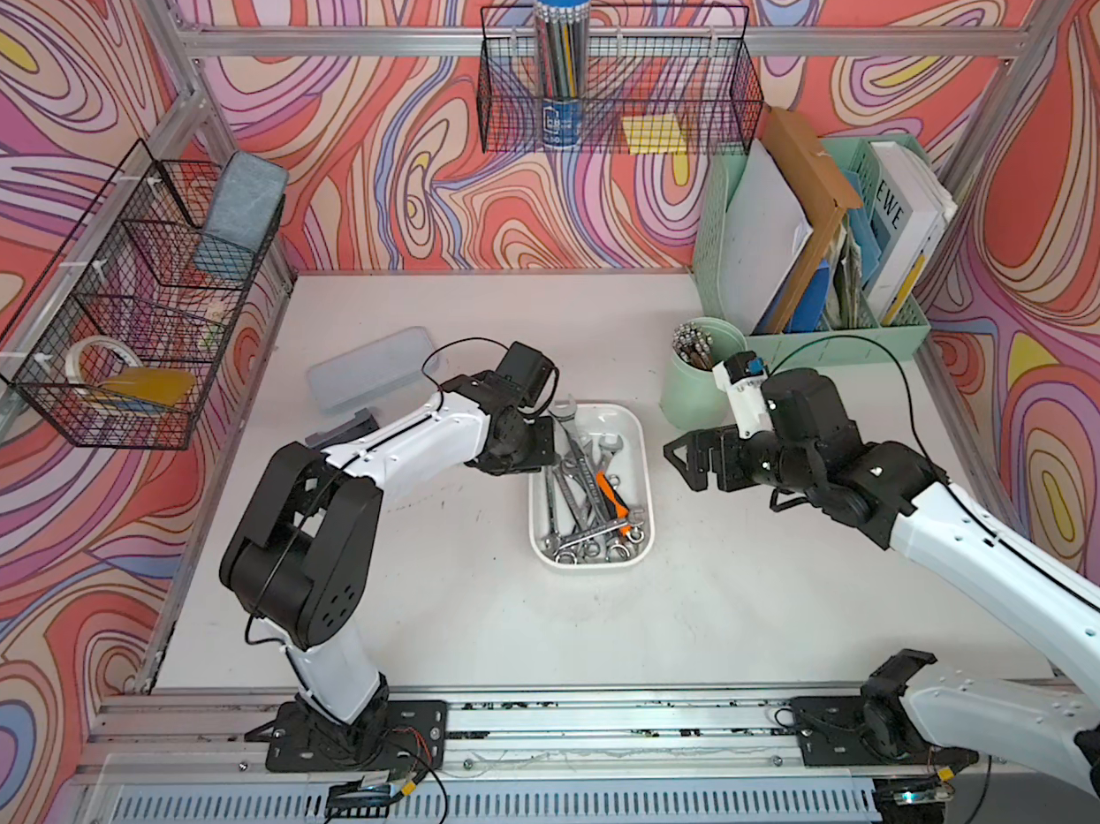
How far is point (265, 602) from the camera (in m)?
0.47
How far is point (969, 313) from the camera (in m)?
1.08
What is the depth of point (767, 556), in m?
0.89
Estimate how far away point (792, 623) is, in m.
0.84
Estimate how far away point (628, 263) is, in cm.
126.2
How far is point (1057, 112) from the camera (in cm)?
85.4
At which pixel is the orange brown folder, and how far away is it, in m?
(825, 192), 0.855 m
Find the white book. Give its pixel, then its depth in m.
(921, 205), 0.954 m
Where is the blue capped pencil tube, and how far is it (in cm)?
(561, 37), 75.5 cm
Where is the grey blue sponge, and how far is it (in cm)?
(244, 213), 82.7 cm
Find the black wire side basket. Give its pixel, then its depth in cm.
(147, 298), 81.9 cm
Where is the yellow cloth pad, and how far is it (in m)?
(144, 384), 0.681 m
